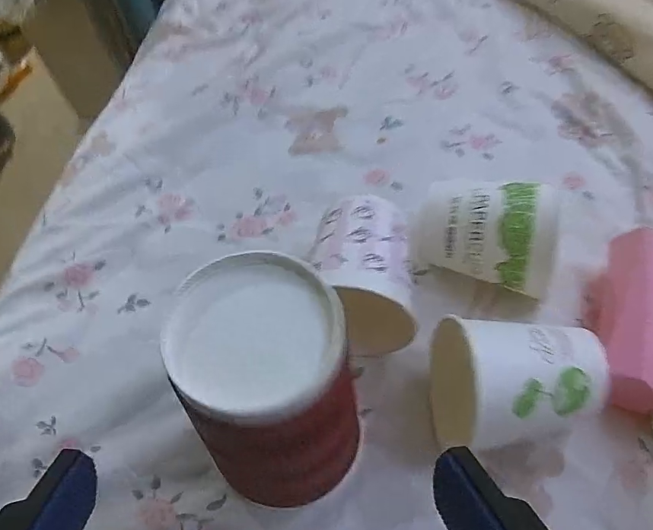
Can you tell me which is farther away, the spot at pixel (489, 500) or the spot at pixel (574, 273)? Answer in a sentence. -> From the camera's viewpoint, the farther of the spot at pixel (489, 500) and the spot at pixel (574, 273) is the spot at pixel (574, 273).
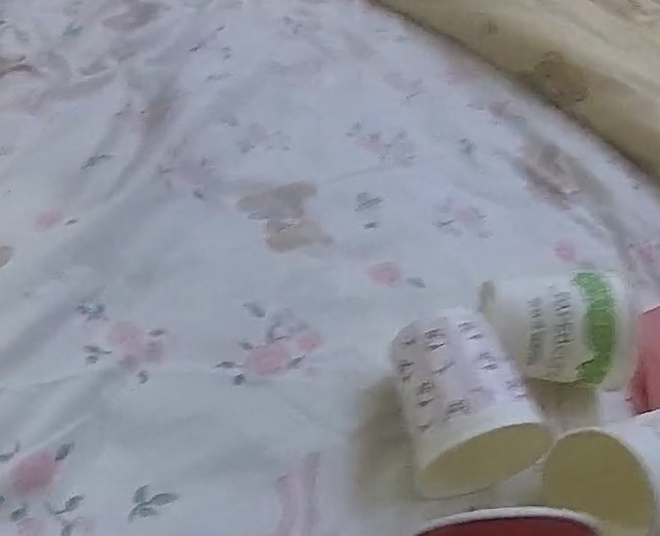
Can you tell me which is farther away, the spot at pixel (298, 41) or the spot at pixel (376, 352)? Answer in a sentence. -> From the camera's viewpoint, the farther of the spot at pixel (298, 41) and the spot at pixel (376, 352) is the spot at pixel (298, 41).
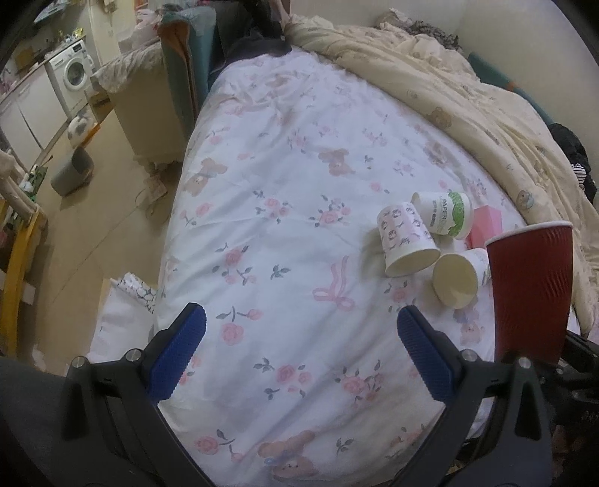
Can you tell me which is farther away, the spot at pixel (184, 280) or the spot at pixel (269, 101)? Answer in a sentence. -> From the camera's viewpoint, the farther of the spot at pixel (184, 280) and the spot at pixel (269, 101) is the spot at pixel (269, 101).
